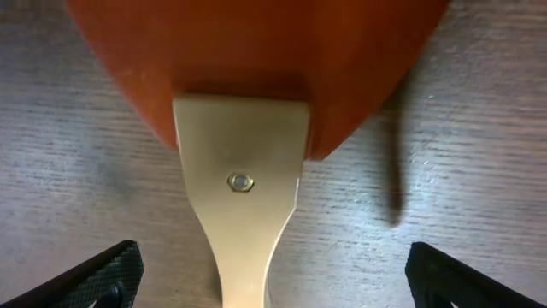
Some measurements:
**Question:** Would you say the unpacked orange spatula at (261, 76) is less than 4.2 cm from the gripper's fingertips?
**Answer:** No

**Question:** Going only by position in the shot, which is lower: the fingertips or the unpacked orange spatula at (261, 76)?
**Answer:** The fingertips

